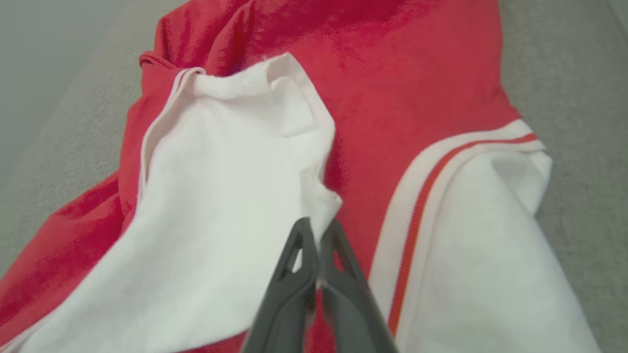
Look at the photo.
How much farther than the garment at (x=408, y=46) is the spot at pixel (x=32, y=113) from the camera? Answer: About 40.8 centimeters
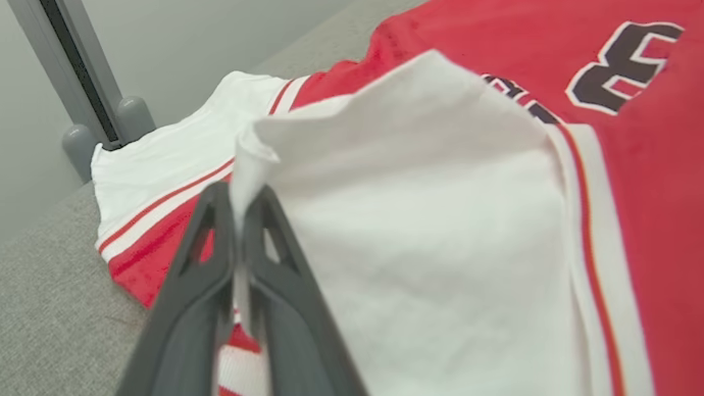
How much farther than the spot at pixel (x=372, y=10) is the spot at pixel (x=146, y=41) from the camera? Answer: About 16.0 centimeters
